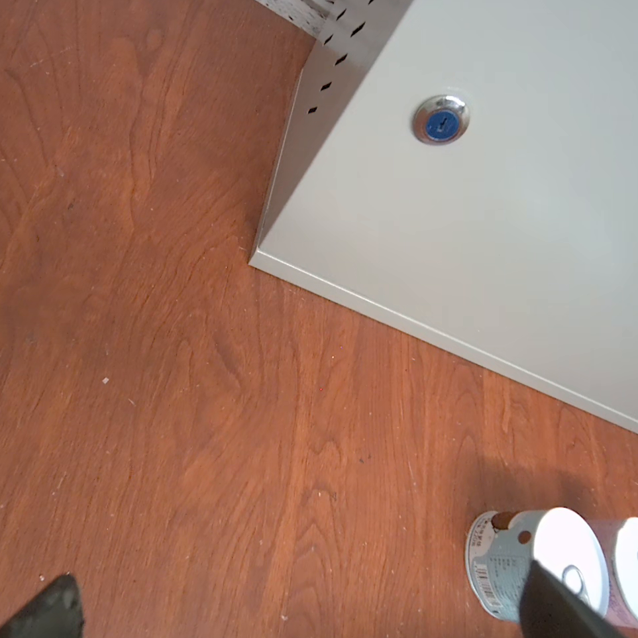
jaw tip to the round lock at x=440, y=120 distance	21 cm
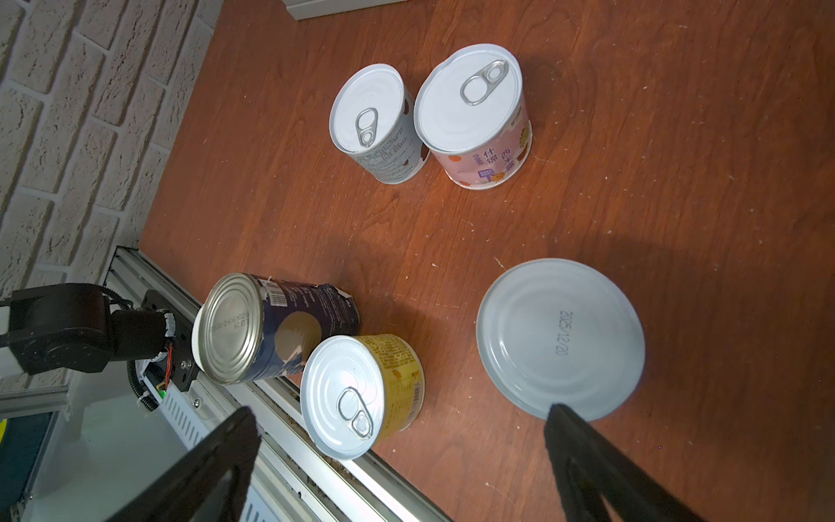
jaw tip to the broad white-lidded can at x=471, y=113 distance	18 cm
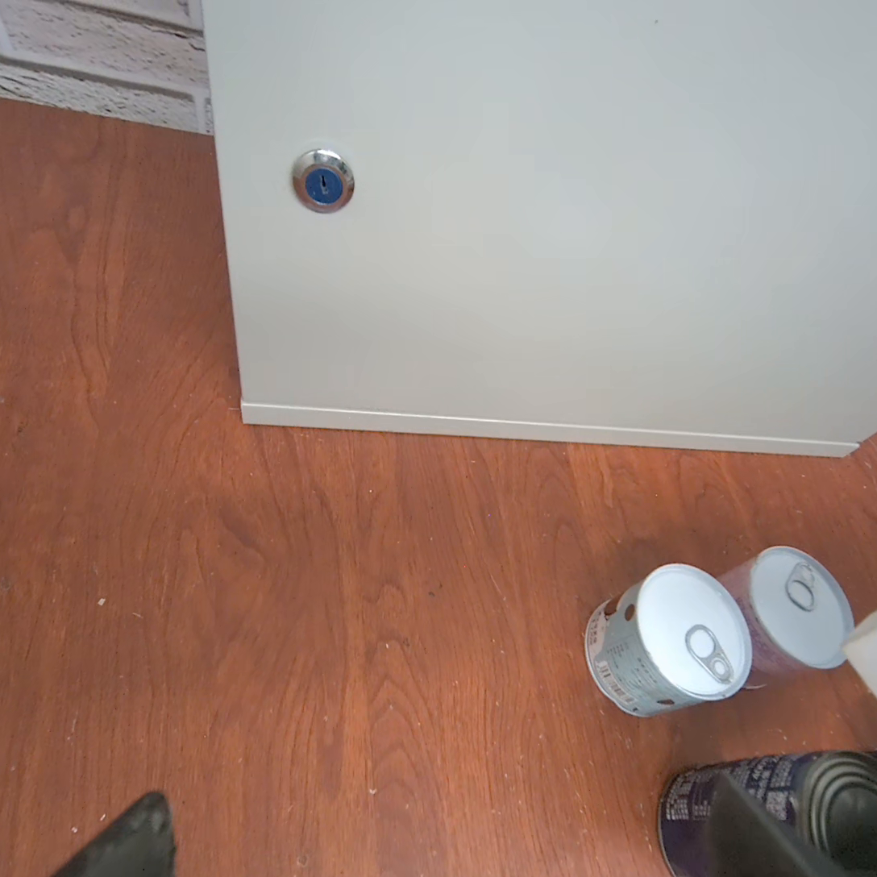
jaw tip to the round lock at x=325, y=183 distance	23 cm
